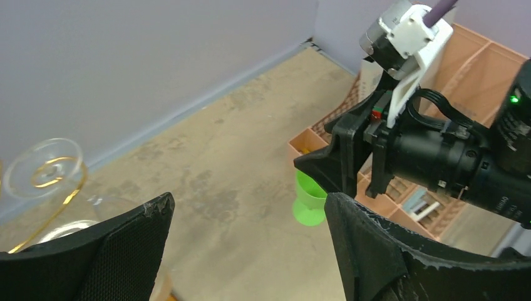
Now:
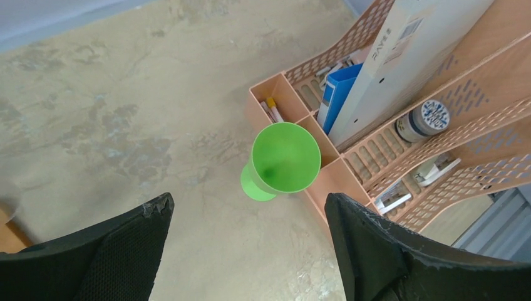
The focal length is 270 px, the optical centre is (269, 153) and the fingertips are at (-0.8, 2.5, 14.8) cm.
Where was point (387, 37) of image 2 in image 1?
[365, 86]
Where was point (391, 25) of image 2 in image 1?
[364, 79]
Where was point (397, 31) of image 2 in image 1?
[369, 82]
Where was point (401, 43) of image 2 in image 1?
[375, 88]
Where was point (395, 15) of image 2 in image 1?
[365, 74]
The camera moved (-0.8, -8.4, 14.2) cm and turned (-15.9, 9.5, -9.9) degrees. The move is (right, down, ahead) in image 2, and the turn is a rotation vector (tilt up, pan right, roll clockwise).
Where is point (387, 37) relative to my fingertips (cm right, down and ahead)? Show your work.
Same point in image 1: (365, 86)
Lens distortion: small
Without the rotation = (365, 86) rotated by (15.9, -9.5, 9.9) degrees = (341, 20)
Shift in x = 341 − 387 = -46 px
Pixels from centre = 341 − 269 = 72 px
Depth = (focal length × move right − pixels from centre × move ahead) / shift = (270 × (-0.8) − 72 × 14.2) / (-46) = (-216 − 1022.4) / (-46) = -1238.4 / (-46) = 26.9 cm
Right of the camera = (x − centre x) × depth / focal length = (387 − 269) × 26.9 / 270 = 11.8 cm
Down from the camera = (y − centre y) × depth / focal length = (37 − 153) × 26.9 / 270 = -11.6 cm
From the fingertips = (right, down, depth) − fingertips = (11.8, -11.6, 26.9) − (-0.8, 2.5, 14.8) = (12.6, -14.1, 12.1) cm
Would closing now pinch that exact spot? no
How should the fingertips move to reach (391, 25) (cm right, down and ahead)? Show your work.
Same point in image 1: (364, 79)
Lens distortion: small
Without the rotation = (364, 79) rotated by (15.9, -9.5, 9.9) degrees = (342, 12)
Shift in x = 342 − 391 = -49 px
Pixels from centre = 342 − 269 = 73 px
Depth = (focal length × move right − pixels from centre × move ahead) / shift = (270 × (-0.8) − 73 × 14.2) / (-49) = (-216 − 1036.6) / (-49) = -1252.6 / (-49) = 25.6 cm
Right of the camera ≈ 11.8 cm
Down from the camera ≈ -12.3 cm
From the fingertips = (right, down, depth) − fingertips = (11.8, -12.3, 25.6) − (-0.8, 2.5, 14.8) = (12.6, -14.8, 10.8) cm
Would closing now pinch that exact spot? no
